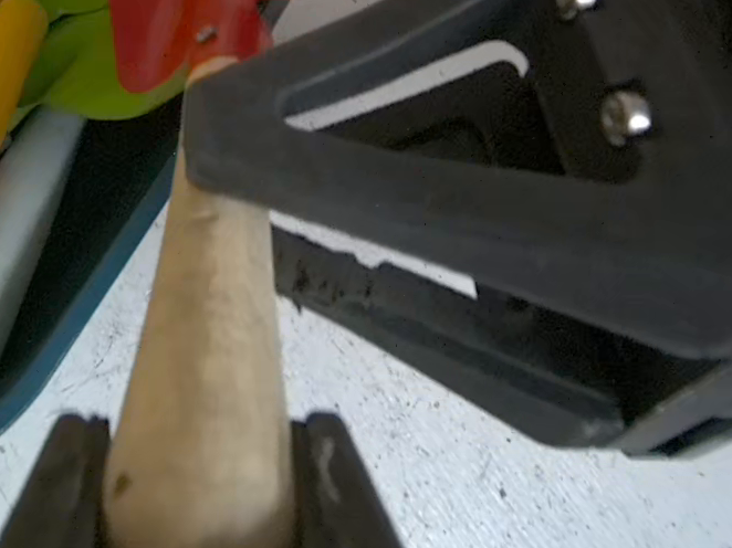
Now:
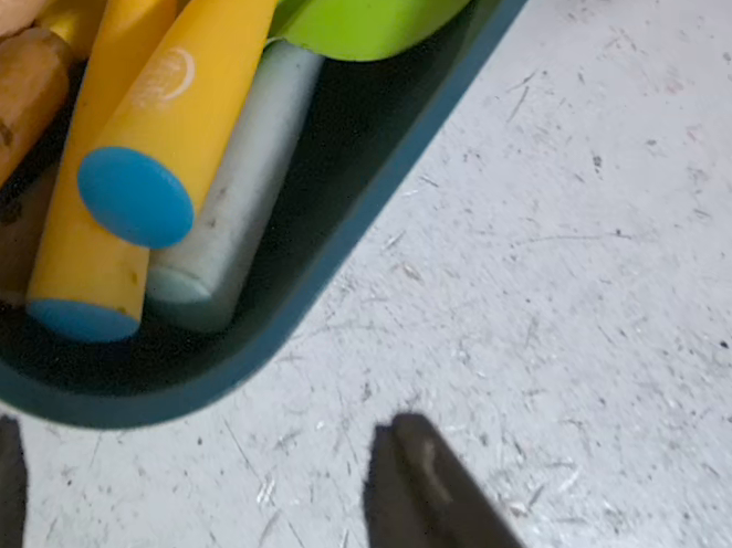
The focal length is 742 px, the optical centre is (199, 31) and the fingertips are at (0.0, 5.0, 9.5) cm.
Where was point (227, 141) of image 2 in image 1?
out of view
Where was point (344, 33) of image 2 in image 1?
[104, 94]
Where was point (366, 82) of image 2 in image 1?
[123, 140]
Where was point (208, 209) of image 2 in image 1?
out of view
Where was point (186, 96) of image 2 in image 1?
out of view
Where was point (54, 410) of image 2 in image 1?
out of view
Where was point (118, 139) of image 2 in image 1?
out of view
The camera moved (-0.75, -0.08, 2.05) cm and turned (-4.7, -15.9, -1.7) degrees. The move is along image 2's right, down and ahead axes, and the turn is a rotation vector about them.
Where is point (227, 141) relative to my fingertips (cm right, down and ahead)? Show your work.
In image 1: out of view, so can't triangulate
Depth by eye ≈ 16.1 cm
Right of the camera ≈ 0.6 cm
Down from the camera ≈ 2.2 cm
From the fingertips = (right, down, depth) - fingertips = (0.6, 2.2, 16.1) - (0.0, 5.0, 9.5) = (0.6, -2.8, 6.6) cm
Between the fingers? no
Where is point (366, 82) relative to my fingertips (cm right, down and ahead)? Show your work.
In image 1: (123, 140)
Lens distortion: small
With the camera's turn undone = (123, 140) rotated by (4.7, 15.9, 1.7) degrees = (328, 80)
Disparity in x = 328 - 366 = -38 px
Pixels from centre = 328 - 199 = 129 px
Depth = (focal length * move right - pixels from centre * move ahead) / disparity = (742 * (-0.75) - 129 * 2.05) / (-38) = (-556.5 - 264.45) / (-38) = -820.95 / (-38) = 21.6 cm
Right of the camera = (x - centre x) * depth / focal length = (366 - 199) * 21.6 / 742 = 4.9 cm
Down from the camera = (y - centre y) * depth / focal length = (82 - 31) * 21.6 / 742 = 1.5 cm
From the fingertips = (right, down, depth) - fingertips = (4.9, 1.5, 21.6) - (0.0, 5.0, 9.5) = (4.9, -3.5, 12.1) cm
Between the fingers? no
